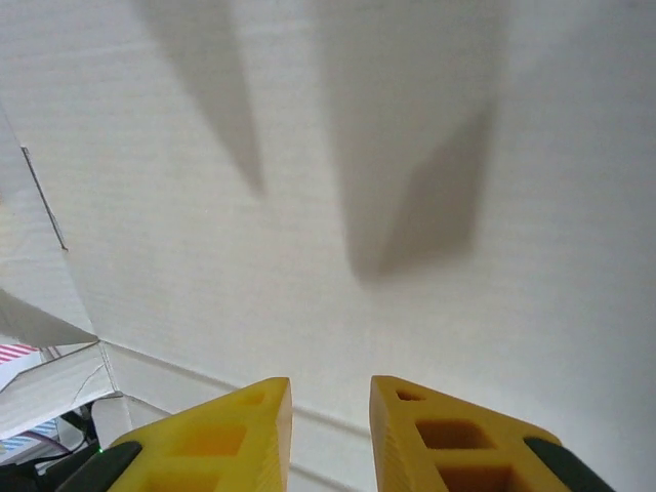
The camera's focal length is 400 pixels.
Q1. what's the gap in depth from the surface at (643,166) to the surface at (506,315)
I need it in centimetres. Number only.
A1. 3.3

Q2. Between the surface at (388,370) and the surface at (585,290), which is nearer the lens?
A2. surface at (585,290)

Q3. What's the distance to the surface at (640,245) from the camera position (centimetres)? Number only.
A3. 9.2

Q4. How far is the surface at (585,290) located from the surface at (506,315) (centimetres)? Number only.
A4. 2.3

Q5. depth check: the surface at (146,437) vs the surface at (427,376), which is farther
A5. surface at (427,376)

